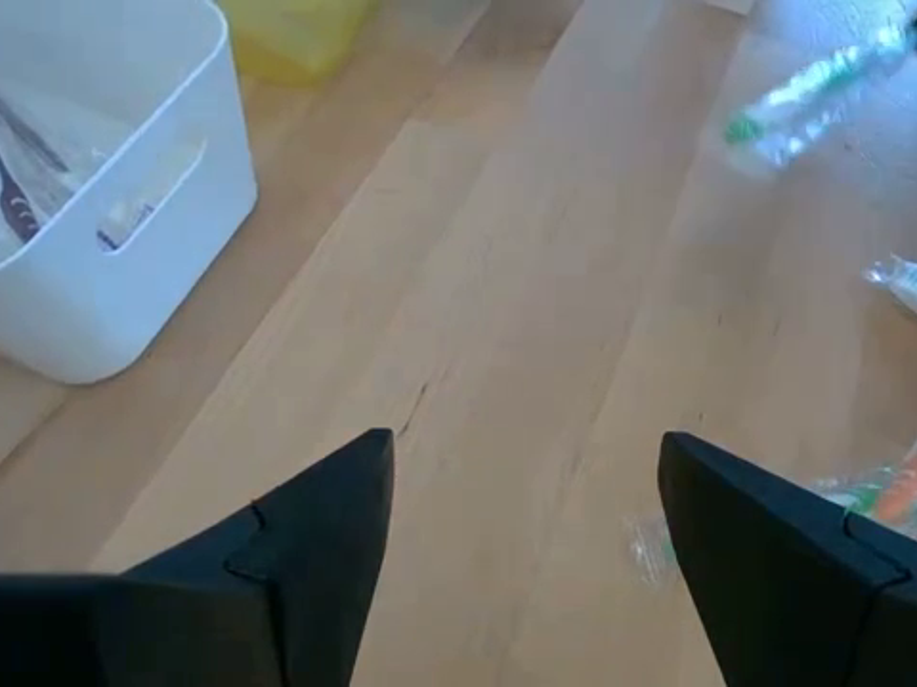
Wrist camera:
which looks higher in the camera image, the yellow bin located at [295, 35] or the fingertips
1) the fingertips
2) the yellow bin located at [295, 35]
2)
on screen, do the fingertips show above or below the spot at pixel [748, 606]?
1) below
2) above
2)
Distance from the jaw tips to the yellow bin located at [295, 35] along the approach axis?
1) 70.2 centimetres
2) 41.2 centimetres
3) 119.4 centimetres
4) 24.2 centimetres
4)
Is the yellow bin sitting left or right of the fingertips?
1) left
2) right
1)
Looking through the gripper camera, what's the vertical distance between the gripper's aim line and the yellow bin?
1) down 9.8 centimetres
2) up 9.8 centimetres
2)
